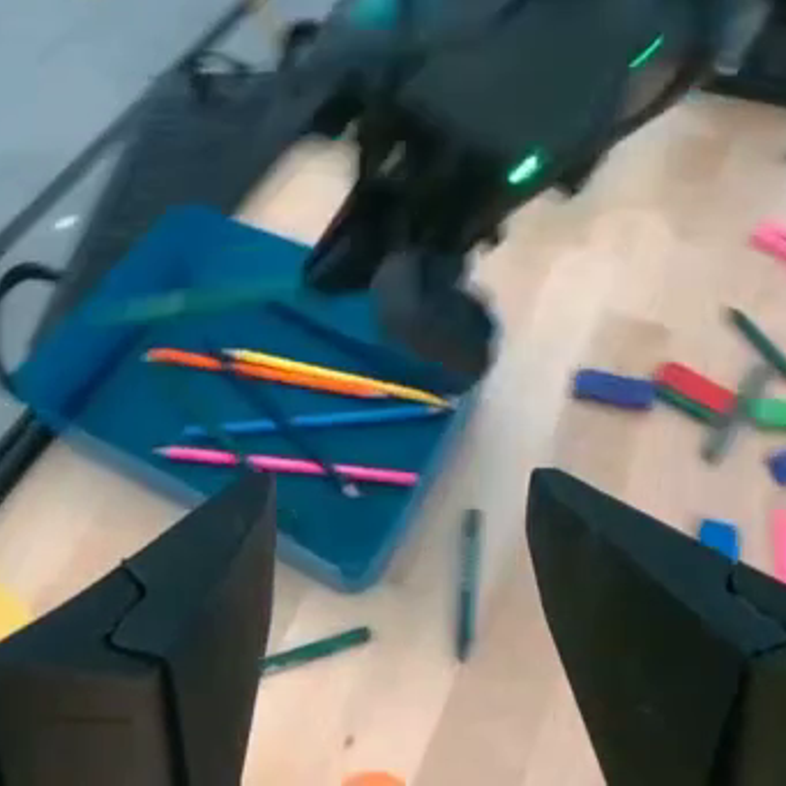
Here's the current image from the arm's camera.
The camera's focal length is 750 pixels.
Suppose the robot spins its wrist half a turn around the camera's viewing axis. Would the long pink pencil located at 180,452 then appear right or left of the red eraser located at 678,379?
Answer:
right
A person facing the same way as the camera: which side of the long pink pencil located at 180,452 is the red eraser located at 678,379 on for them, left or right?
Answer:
right
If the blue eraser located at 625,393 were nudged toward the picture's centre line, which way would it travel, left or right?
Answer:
left
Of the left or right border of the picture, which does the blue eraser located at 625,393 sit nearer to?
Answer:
right
